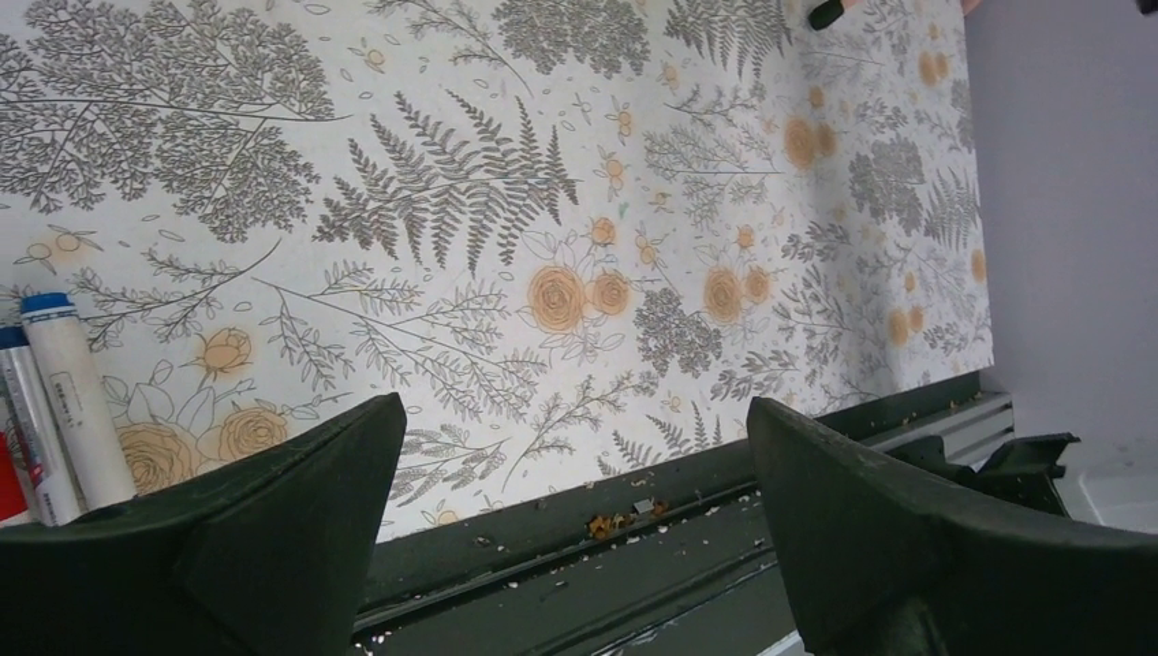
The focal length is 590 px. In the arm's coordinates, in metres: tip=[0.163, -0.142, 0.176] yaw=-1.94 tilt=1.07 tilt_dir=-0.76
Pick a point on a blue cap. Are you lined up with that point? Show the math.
Blue cap: at (41, 301)
Spot straight below the gripper: (375, 391)
Error right in the image ~ -0.123 m
Error up in the image ~ 0.033 m
Image right, in the arm's axes = (cos(yaw), sin(yaw)) = (cos(-1.94), sin(-1.94)) = (-0.361, -0.933)
Image up, in the arm's axes = (-sin(yaw), cos(yaw)) = (0.933, -0.361)
Move = error right * image right + error up * image up = -0.123 * (-0.361, -0.933) + 0.033 * (0.933, -0.361) = (0.075, 0.103) m
New position = tip + move = (0.163, -0.142) + (0.075, 0.103) = (0.238, -0.039) m
Length of the move = sqrt(0.075**2 + 0.103**2) = 0.127 m
Lined up (within 0.02 m)? 0.127 >= 0.02, so no
